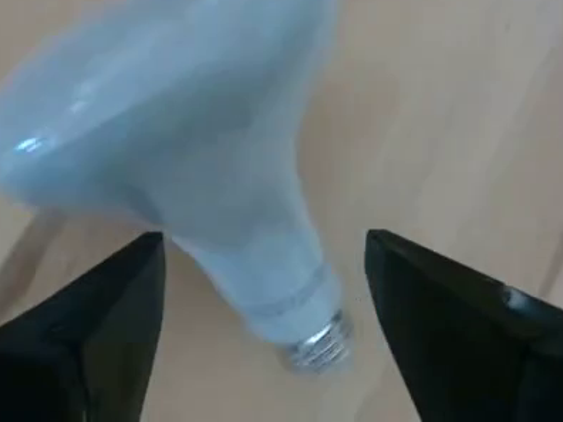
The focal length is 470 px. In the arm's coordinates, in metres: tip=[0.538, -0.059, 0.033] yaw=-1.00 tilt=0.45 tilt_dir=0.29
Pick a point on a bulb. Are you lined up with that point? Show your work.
Bulb: pixel (140, 122)
Going straight down, the gripper lands at: (234, 230)
Offset right in the image ≈ -0.031 m
Offset up in the image ≈ 0.034 m
Image right, in the arm's axes = (cos(yaw), sin(yaw)) = (cos(-1.00), sin(-1.00)) = (0.540, -0.841)
Image up, in the arm's axes = (-sin(yaw), cos(yaw)) = (0.841, 0.540)
Move = offset right * image right + offset up * image up = -0.031 * (0.540, -0.841) + 0.034 * (0.841, 0.540) = (0.012, 0.044) m
Goal = tip + move = (0.538, -0.059) + (0.012, 0.044) = (0.550, -0.015) m
Length of the move = sqrt(0.012^2 + 0.044^2) = 0.046 m
Lined up (within 0.02 m)? 0.046 >= 0.02, so no
